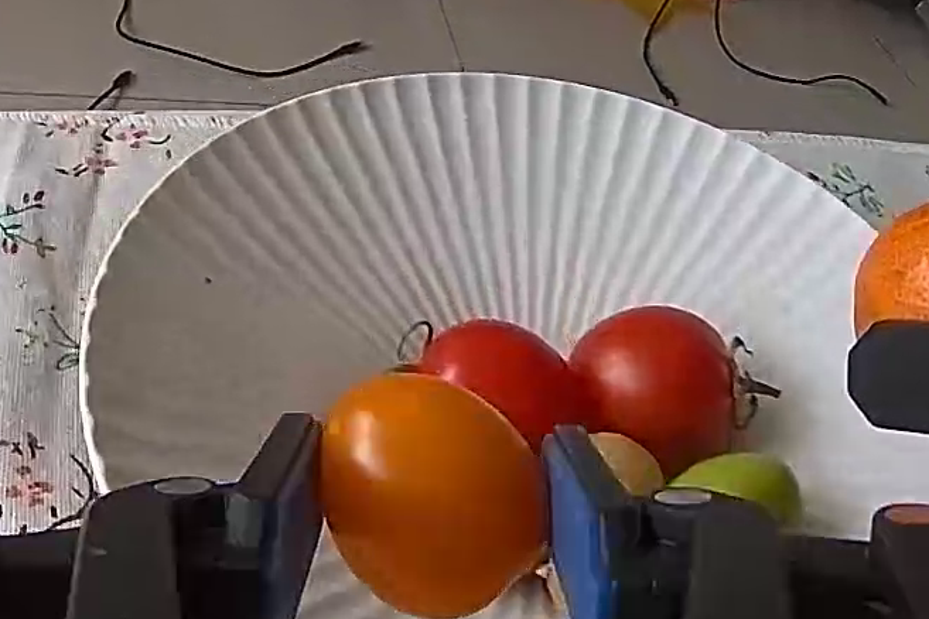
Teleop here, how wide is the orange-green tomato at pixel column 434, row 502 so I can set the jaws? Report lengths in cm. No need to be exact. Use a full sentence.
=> The real-world width of the orange-green tomato at pixel column 434, row 502 is close to 3 centimeters.
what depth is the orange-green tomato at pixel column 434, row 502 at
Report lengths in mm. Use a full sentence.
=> Along the camera's viewing axis, the orange-green tomato at pixel column 434, row 502 is 139 millimeters out.
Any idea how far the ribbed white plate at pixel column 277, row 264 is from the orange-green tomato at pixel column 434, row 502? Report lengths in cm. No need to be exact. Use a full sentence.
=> Between the ribbed white plate at pixel column 277, row 264 and the orange-green tomato at pixel column 434, row 502, the distance is 12 centimeters.
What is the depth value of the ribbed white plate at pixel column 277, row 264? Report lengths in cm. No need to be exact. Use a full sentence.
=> Measured from the camera, the ribbed white plate at pixel column 277, row 264 is 25 centimeters away.
